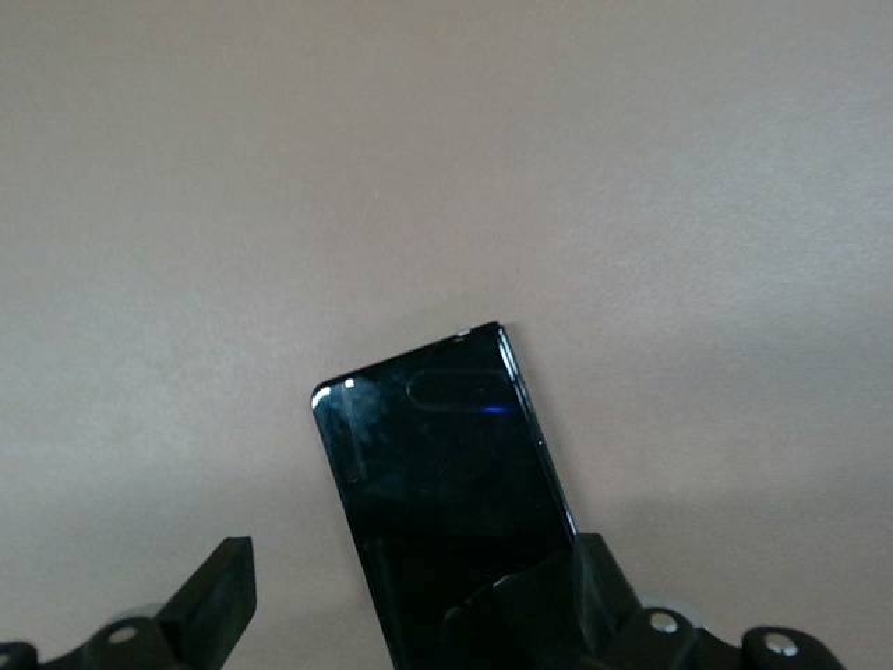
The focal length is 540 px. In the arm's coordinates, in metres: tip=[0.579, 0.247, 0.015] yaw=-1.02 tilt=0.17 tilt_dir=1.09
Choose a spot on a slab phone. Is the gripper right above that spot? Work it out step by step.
Slab phone: pixel (440, 482)
Spot straight below the gripper: (423, 532)
Offset right in the image ≈ 0.005 m
Offset up in the image ≈ 0.017 m
Image right, in the arm's axes = (cos(yaw), sin(yaw)) = (cos(-1.02), sin(-1.02)) = (0.523, -0.852)
Image up, in the arm's axes = (-sin(yaw), cos(yaw)) = (0.852, 0.523)
Move = offset right * image right + offset up * image up = 0.005 * (0.523, -0.852) + 0.017 * (0.852, 0.523) = (0.017, 0.005) m
New position = tip + move = (0.579, 0.247) + (0.017, 0.005) = (0.596, 0.252) m
Length of the move = sqrt(0.017^2 + 0.005^2) = 0.018 m
Lined up (within 0.02 m)? 0.018 < 0.02, so yes
